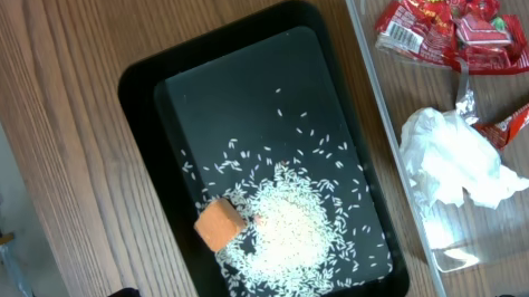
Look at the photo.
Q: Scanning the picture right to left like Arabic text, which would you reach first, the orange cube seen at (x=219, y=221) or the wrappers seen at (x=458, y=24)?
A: the wrappers
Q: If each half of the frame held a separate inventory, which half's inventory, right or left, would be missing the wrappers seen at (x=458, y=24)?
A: left
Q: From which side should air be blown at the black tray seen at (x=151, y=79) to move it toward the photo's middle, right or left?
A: left
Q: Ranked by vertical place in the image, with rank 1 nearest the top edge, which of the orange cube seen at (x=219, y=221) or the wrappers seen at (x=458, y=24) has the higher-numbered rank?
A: the orange cube
